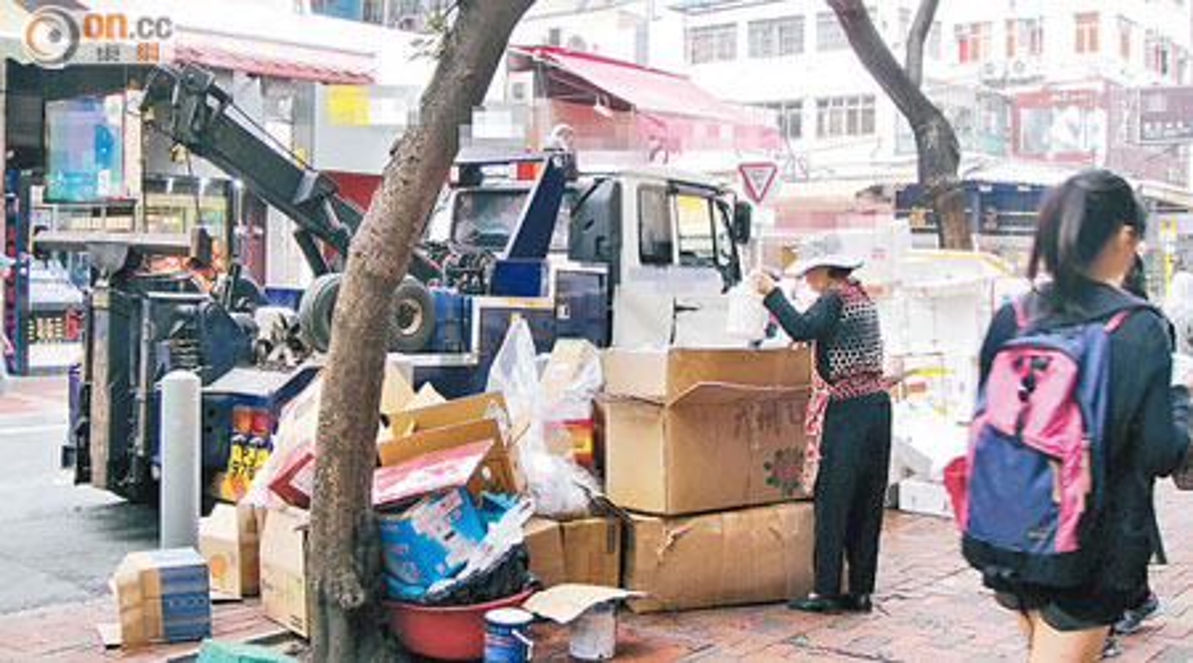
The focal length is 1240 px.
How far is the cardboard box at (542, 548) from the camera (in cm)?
537.1
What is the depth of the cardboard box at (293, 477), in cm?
532.4
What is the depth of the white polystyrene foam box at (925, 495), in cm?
833.2
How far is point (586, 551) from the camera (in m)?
5.562
